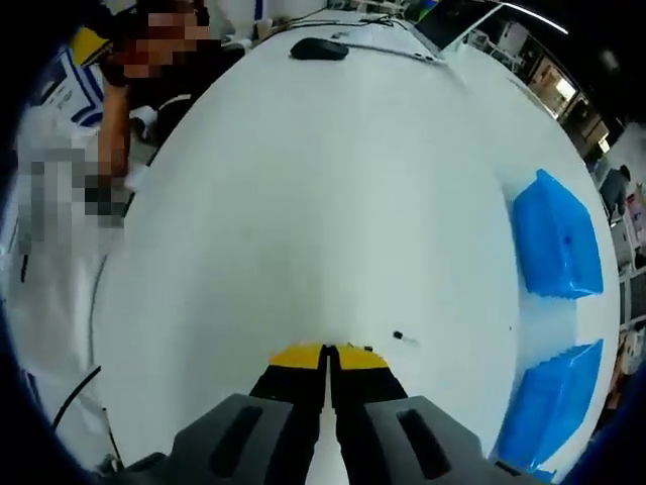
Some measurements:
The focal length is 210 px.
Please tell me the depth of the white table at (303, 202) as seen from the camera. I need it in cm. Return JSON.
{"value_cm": 15.9}
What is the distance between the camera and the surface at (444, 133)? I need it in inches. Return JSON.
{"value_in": 7.8}
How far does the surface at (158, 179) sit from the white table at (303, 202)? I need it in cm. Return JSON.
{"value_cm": 16.7}
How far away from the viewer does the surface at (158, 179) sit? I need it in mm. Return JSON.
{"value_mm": 168}
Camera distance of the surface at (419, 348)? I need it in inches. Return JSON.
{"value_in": 4.9}
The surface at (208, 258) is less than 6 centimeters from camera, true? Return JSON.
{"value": false}
